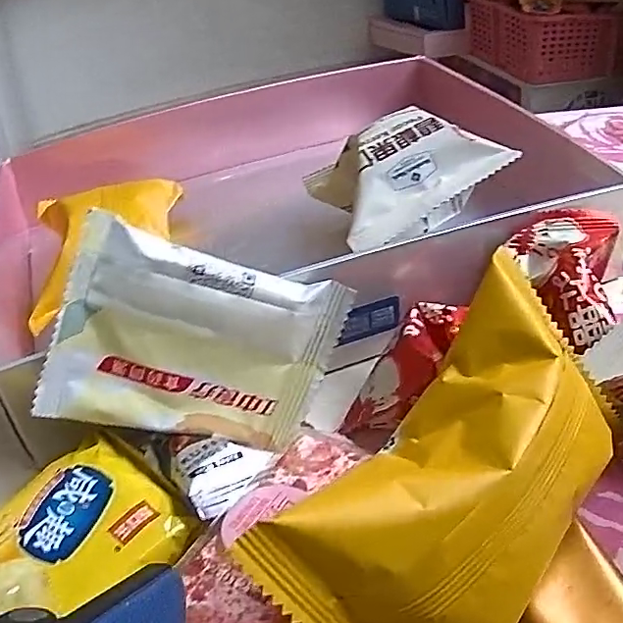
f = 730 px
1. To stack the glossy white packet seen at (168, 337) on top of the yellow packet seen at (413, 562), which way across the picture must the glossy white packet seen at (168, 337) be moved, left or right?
right
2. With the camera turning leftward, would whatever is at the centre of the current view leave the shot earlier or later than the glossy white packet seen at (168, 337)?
earlier
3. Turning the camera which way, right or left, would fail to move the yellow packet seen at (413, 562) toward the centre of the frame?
left
